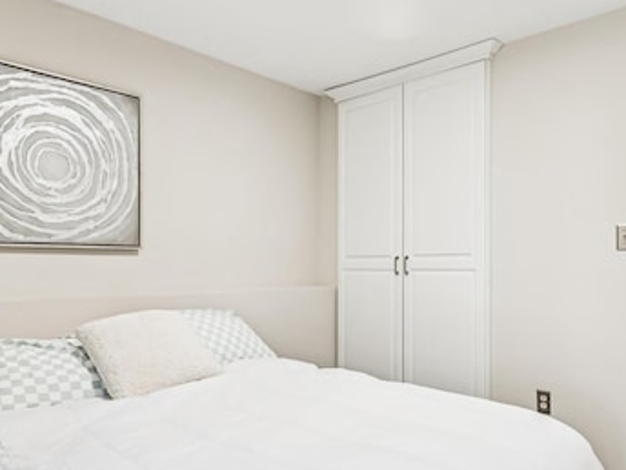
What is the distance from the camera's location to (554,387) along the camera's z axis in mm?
2538

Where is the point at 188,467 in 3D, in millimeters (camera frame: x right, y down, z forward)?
(-303, 573, 1292)

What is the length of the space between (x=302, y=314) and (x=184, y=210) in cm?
99

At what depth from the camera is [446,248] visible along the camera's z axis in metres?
2.99

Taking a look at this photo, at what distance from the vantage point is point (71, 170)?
8.35 ft

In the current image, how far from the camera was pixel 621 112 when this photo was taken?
2394 mm

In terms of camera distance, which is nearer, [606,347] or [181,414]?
[181,414]

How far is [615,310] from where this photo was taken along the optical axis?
236cm

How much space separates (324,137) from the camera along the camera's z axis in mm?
3786

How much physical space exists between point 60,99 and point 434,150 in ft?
6.26

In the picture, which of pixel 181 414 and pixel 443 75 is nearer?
pixel 181 414

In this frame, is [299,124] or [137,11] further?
[299,124]

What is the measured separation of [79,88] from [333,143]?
1.66m

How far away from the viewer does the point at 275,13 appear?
261 cm

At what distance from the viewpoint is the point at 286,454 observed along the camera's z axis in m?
1.34

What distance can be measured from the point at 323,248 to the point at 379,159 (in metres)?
0.77

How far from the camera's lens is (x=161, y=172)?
2.90 metres

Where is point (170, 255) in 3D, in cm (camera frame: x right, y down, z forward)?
(-75, 12, 291)

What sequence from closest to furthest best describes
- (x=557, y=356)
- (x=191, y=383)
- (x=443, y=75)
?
(x=191, y=383)
(x=557, y=356)
(x=443, y=75)

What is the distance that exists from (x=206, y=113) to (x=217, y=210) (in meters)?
0.55

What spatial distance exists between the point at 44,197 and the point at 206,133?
3.18ft

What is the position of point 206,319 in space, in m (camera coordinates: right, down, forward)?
(-0.52, 0.43, 2.66)

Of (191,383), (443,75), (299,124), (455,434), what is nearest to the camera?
(455,434)
